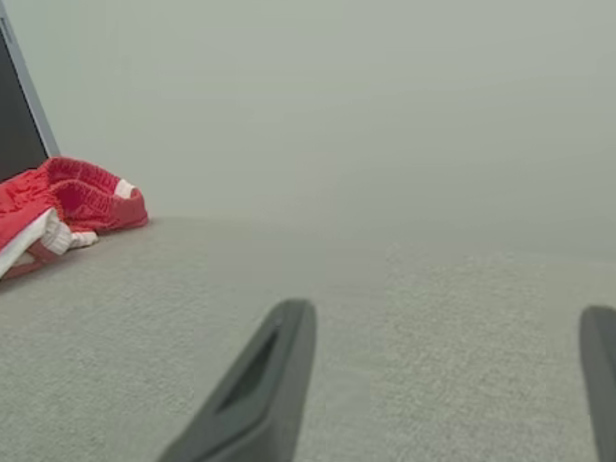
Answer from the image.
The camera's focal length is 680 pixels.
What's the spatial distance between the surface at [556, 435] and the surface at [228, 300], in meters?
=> 0.227 meters
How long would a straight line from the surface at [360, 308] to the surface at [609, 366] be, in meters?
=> 0.285 meters
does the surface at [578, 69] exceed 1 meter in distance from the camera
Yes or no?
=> no
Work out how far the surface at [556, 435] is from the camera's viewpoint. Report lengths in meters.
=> 0.236 meters
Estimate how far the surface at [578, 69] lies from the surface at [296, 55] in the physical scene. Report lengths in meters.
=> 0.347 meters
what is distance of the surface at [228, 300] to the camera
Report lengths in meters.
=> 0.414 meters
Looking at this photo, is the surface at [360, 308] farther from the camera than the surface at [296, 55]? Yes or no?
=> no
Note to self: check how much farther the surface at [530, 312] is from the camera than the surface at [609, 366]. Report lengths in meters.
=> 0.241 meters
